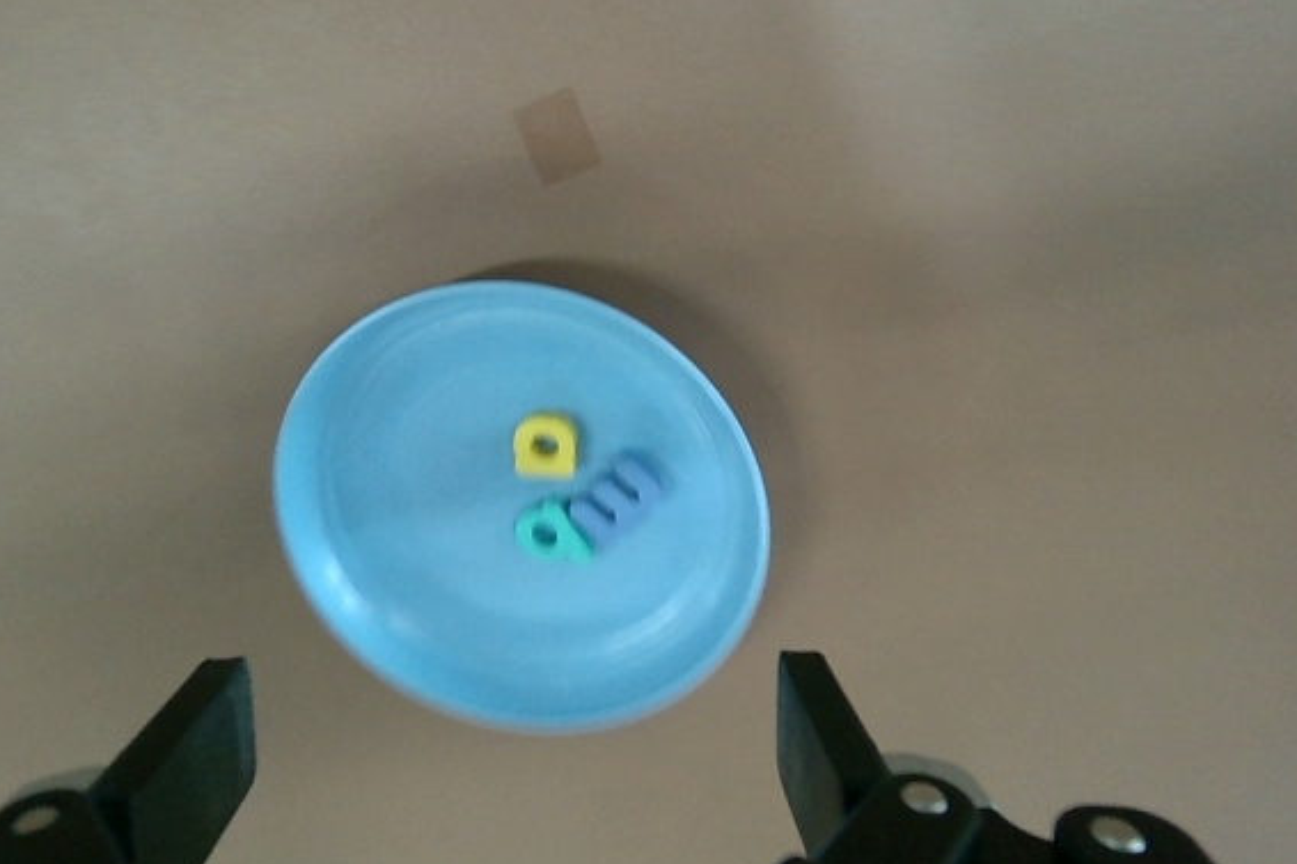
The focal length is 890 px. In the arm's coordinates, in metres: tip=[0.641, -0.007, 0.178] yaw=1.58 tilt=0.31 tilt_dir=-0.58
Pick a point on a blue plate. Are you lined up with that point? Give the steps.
Blue plate: at (411, 578)
Going straight down, the gripper lands at: (628, 345)
Offset right in the picture ≈ -0.095 m
Offset up in the picture ≈ -0.114 m
Picture right, in the arm's axes = (cos(yaw), sin(yaw)) = (cos(1.58), sin(1.58)) = (-0.009, 1.000)
Picture up, in the arm's axes = (-sin(yaw), cos(yaw)) = (-1.000, -0.009)
Move = offset right * picture right + offset up * picture up = -0.095 * (-0.009, 1.000) + (-0.114) * (-1.000, -0.009) = (0.115, -0.094) m
Goal = tip + move = (0.641, -0.007) + (0.115, -0.094) = (0.756, -0.101) m
Distance to move = sqrt(0.115^2 + (-0.094)^2) = 0.149 m
Lined up (within 0.02 m)? 0.149 >= 0.02, so no
